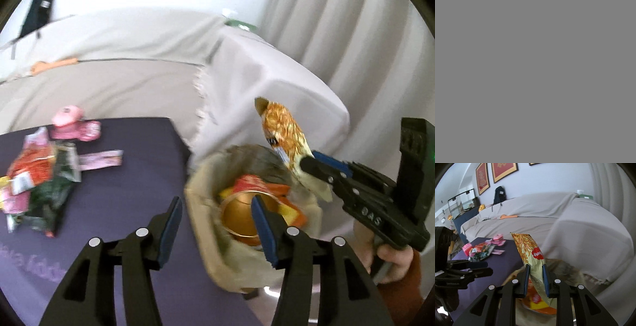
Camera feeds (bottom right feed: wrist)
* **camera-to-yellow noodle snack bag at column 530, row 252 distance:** 13 cm
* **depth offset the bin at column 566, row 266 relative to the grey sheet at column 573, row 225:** 5 cm
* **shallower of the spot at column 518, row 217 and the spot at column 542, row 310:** The spot at column 542, row 310
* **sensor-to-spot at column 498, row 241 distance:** 41 cm
